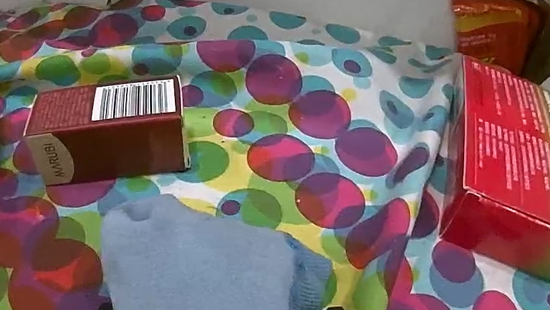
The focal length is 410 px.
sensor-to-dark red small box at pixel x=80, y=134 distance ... 14.4 centimetres
